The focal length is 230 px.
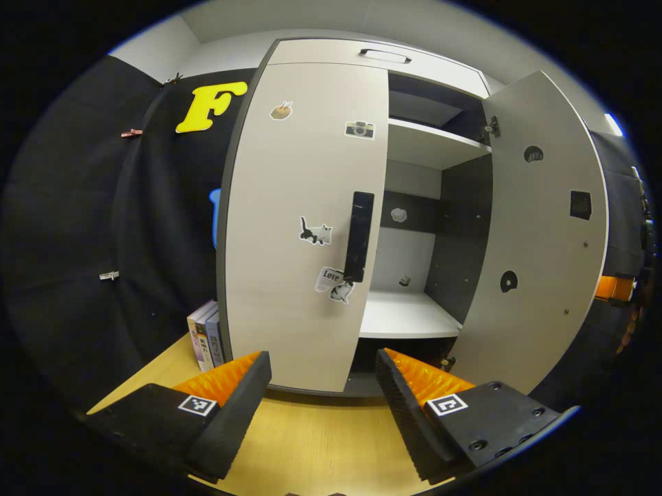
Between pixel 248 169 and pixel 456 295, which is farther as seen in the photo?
pixel 456 295

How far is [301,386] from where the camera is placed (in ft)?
1.348

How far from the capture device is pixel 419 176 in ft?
2.088

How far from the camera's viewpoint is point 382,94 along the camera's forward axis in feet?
1.010

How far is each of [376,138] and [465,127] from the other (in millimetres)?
333

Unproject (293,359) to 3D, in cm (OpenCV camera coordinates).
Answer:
(-7.5, 25.8, 39.3)

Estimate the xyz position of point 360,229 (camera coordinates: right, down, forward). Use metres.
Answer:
(0.042, -0.030, 0.312)

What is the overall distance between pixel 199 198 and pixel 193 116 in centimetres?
42.1

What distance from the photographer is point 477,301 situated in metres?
0.368

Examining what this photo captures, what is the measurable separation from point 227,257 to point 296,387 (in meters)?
0.370

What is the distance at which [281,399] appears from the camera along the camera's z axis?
486mm

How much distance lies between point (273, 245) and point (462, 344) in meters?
0.455

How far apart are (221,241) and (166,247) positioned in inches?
23.64

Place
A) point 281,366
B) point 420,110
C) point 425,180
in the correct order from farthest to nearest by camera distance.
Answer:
point 425,180, point 420,110, point 281,366

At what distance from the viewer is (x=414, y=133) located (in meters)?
0.381

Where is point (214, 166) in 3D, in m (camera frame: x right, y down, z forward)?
(-0.438, -0.355, 0.699)

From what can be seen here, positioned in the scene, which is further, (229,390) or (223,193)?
(223,193)

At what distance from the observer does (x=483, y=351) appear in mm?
300

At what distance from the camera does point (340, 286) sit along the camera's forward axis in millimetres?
364

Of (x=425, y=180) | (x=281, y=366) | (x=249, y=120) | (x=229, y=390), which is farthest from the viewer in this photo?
(x=425, y=180)

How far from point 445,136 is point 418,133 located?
0.060m

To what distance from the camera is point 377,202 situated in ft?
1.121

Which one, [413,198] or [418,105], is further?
[413,198]
